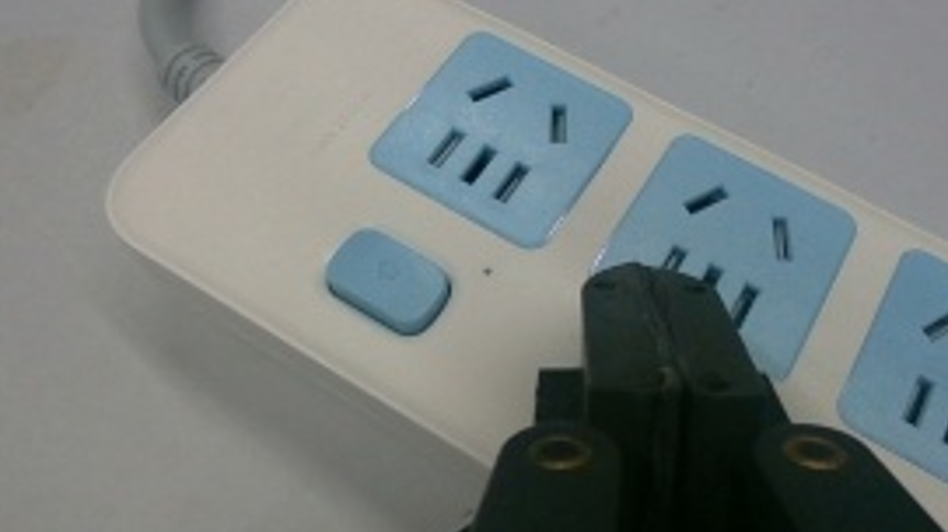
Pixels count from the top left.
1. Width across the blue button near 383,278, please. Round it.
Somewhere near 1 centimetre.
